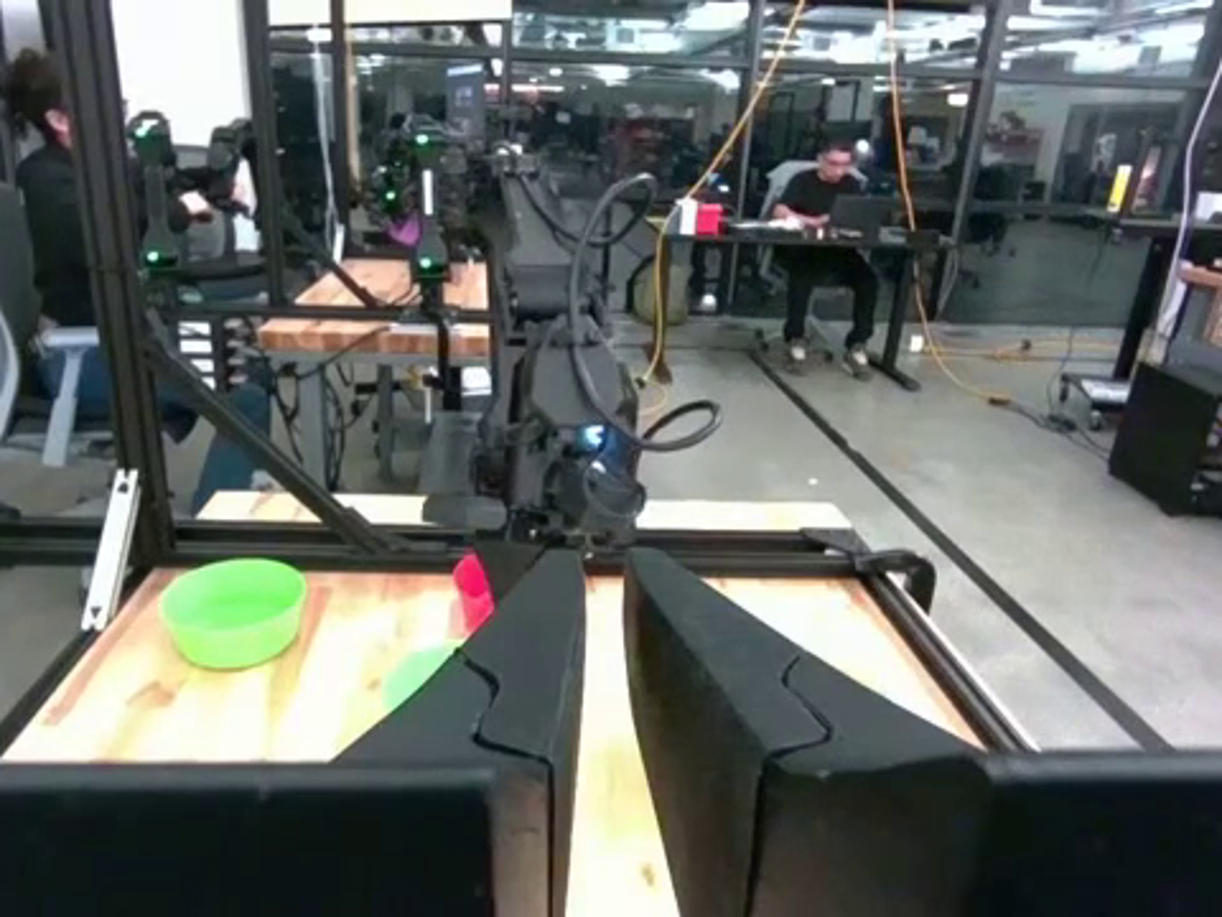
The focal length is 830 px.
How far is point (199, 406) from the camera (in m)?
0.73
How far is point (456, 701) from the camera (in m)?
0.07
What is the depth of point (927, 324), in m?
3.83
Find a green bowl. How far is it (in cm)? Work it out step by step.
Pixel: (230, 607)
Opposite edges: (161, 613), (301, 613)
Apparent size = 301 - 161 = 140 px
Physical size ≈ 11.6 cm
Depth = focal length · physical size / apparent size = 830 · 11.6 / 140 = 68.8 cm
